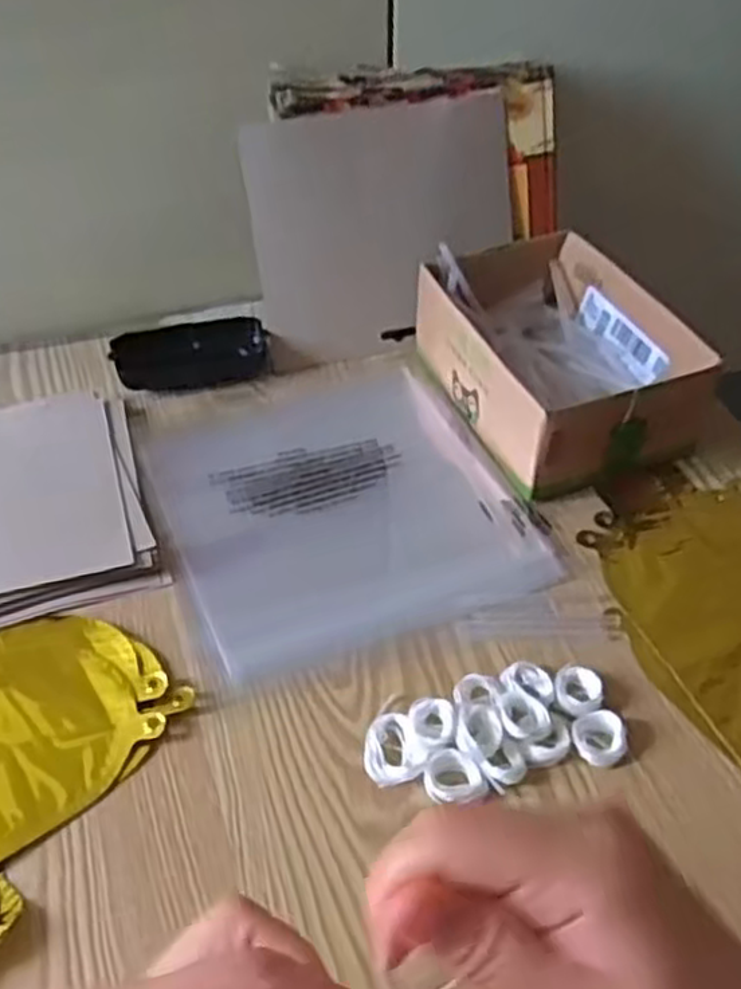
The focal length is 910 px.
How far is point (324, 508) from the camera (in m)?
0.567
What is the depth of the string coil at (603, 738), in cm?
44.4
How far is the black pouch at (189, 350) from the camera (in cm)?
67.1
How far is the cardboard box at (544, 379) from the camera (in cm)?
60.7
